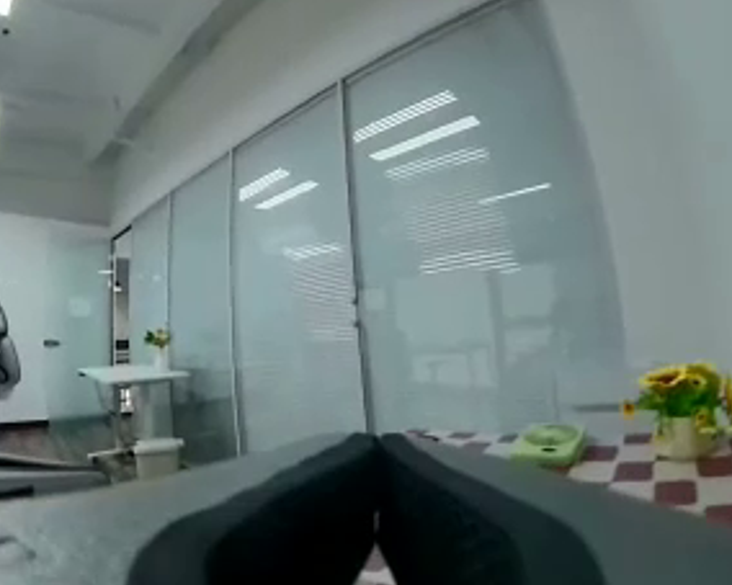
What's the distance to the surface at (506, 400) from the camera position? 4 feet.
what depth is the surface at (104, 426) at 12 feet.
Which object lies further away from the lens, the surface at (37, 233) or the surface at (630, 307)? The surface at (37, 233).
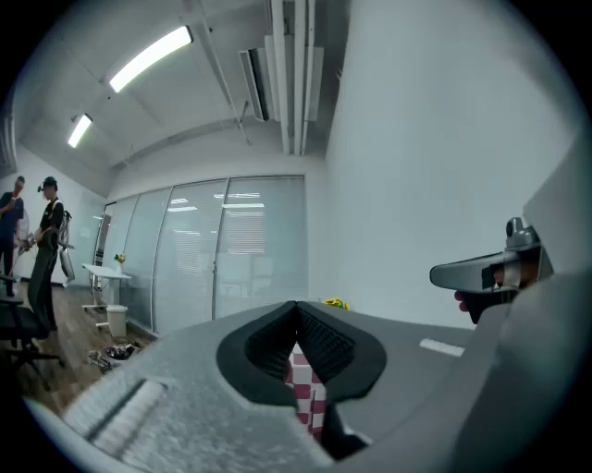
What's the distance to the surface at (308, 145) from the camera position? 6 feet.
what depth is the surface at (374, 243) at 2 feet.
Which object lies further away from the lens, the surface at (212, 285) or the surface at (349, 289)? The surface at (212, 285).
